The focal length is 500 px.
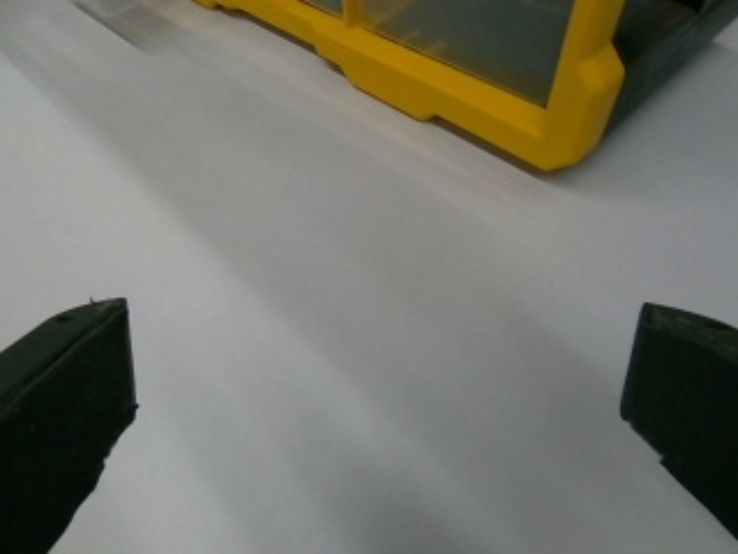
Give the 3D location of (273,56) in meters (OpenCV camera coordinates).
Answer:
(-0.057, -0.131, 0.293)

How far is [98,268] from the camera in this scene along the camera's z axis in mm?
206

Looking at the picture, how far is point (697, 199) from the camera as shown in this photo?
0.691 ft

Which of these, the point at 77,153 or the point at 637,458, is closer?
the point at 637,458

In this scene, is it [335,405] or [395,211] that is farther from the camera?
[395,211]

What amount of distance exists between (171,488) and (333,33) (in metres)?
0.22

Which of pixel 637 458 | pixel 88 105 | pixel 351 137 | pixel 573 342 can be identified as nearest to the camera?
pixel 637 458

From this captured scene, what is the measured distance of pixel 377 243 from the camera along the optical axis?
8.10 inches

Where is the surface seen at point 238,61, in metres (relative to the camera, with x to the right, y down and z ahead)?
(-0.078, -0.129, 0.293)

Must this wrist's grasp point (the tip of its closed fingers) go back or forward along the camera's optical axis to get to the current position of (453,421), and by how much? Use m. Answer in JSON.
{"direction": "forward", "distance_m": 0.049}

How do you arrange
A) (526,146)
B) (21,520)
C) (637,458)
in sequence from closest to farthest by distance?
(21,520) < (637,458) < (526,146)

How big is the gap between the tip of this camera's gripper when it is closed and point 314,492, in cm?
7.2

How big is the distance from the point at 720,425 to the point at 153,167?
0.793 feet

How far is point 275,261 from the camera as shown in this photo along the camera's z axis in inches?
8.00

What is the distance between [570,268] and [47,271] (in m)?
0.22

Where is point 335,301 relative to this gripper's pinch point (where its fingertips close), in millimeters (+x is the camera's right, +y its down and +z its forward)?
(-12, 3, 78)

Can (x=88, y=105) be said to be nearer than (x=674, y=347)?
No

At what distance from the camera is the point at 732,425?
0.245 ft

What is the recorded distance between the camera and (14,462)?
5.6 cm

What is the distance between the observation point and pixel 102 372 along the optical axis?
0.07m

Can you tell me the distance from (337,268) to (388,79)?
0.10 metres

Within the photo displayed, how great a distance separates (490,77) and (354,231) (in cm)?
8.9

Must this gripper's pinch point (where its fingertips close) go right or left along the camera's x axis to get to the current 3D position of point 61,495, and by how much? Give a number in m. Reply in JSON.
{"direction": "left", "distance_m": 0.041}

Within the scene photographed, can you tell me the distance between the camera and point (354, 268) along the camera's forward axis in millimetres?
199

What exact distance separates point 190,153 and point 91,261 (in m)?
0.07

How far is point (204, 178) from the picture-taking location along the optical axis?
235 mm

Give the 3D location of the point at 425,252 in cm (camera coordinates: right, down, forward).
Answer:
(2.2, -1.0, 20.2)
